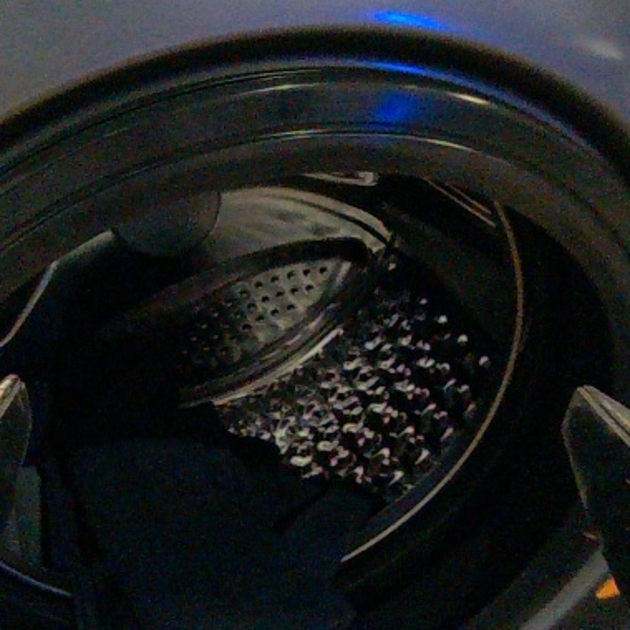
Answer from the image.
lateral and vertical gripper move to the clothes at pixel 196,541 (centimeters; use signs: + is left and up) ... (3.4, -32.9)
